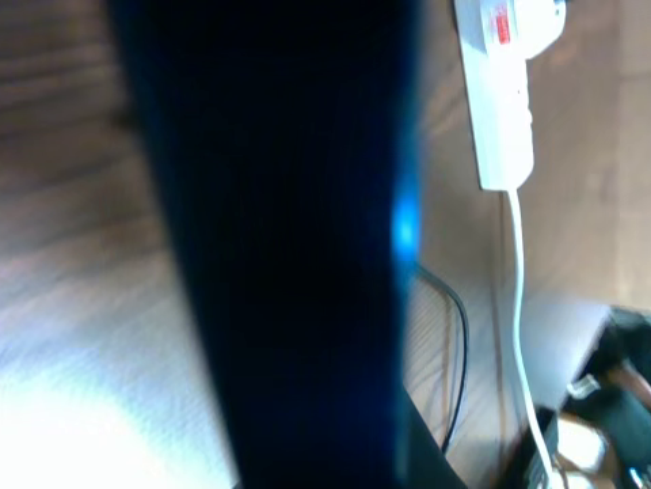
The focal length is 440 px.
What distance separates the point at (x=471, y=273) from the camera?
36.4 centimeters.
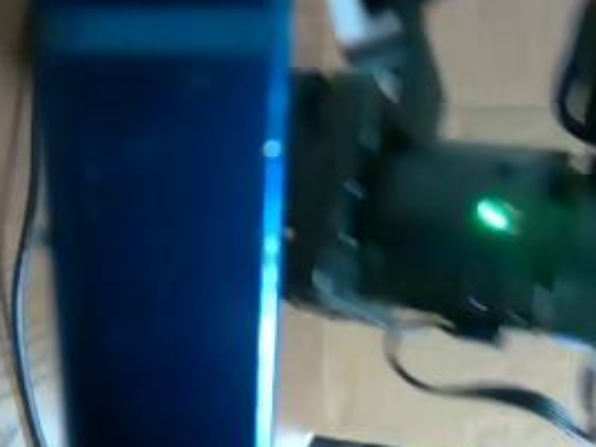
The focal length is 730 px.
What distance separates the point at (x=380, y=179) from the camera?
22.6 centimeters.
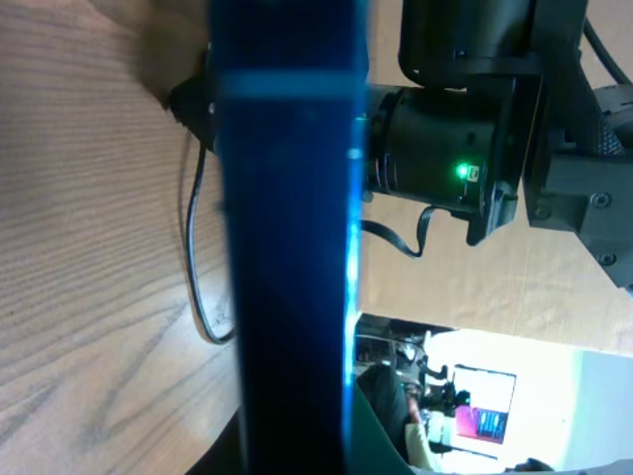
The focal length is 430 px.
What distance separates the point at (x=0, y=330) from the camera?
19.1 centimeters.
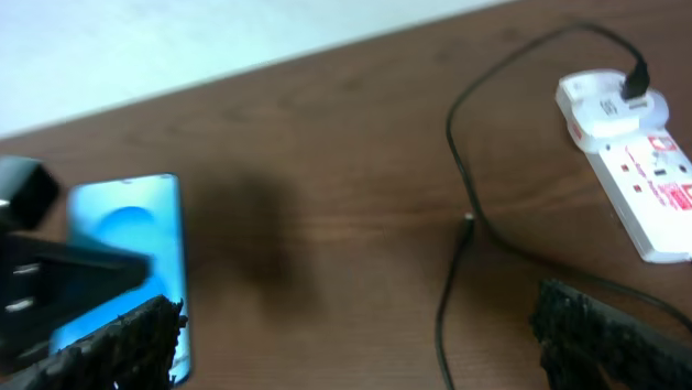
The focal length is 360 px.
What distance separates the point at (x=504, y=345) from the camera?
29.2 centimeters.
